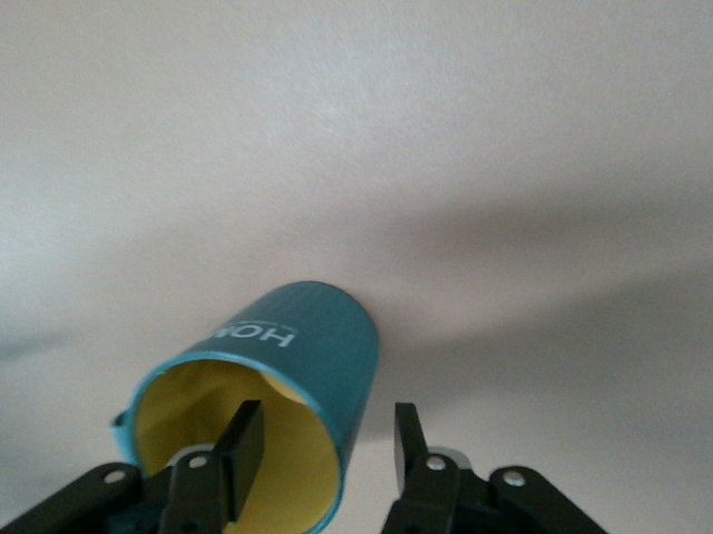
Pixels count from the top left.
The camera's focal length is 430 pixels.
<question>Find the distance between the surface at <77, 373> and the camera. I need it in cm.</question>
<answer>28.1 centimeters</answer>
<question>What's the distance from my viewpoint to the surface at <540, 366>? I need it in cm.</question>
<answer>22.0 centimeters</answer>
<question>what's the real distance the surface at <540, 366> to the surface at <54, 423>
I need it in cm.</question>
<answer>31.9 centimeters</answer>
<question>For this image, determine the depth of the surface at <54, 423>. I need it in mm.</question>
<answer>296 millimeters</answer>
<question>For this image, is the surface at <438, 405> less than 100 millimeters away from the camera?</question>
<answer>no</answer>
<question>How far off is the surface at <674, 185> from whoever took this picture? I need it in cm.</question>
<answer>18.8 centimeters</answer>
